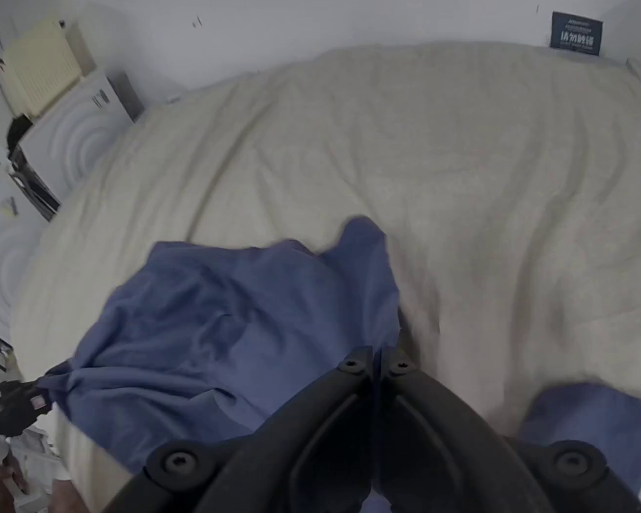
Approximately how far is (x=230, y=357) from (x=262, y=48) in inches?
39.42

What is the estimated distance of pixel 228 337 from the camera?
0.793 feet

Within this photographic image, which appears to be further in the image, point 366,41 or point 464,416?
point 366,41

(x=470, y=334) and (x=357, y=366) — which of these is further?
(x=470, y=334)

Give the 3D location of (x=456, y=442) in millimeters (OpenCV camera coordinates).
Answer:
(29, 45, 51)

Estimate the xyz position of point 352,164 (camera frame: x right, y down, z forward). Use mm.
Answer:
(39, -116, 340)

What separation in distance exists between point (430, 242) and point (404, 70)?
451 millimetres

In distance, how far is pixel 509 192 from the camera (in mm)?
240

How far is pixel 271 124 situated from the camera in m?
0.479

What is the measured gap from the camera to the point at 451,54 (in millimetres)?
490

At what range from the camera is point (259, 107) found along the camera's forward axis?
555 mm

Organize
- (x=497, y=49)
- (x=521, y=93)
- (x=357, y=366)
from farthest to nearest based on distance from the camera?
(x=497, y=49) > (x=521, y=93) > (x=357, y=366)

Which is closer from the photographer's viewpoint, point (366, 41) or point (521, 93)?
point (521, 93)

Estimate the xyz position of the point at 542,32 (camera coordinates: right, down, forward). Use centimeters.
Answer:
(60.3, -63.9, 43.2)

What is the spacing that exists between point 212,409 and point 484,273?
0.867 ft

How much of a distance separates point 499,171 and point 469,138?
0.243 feet

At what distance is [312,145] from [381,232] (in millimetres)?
210

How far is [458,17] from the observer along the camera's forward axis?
0.519m

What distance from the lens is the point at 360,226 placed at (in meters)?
0.268

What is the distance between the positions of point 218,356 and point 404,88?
1.644 feet

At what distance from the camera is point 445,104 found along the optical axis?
1.191 feet

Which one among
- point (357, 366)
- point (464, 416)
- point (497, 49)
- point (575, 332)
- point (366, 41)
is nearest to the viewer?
point (464, 416)

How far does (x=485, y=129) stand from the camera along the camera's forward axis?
11.99 inches
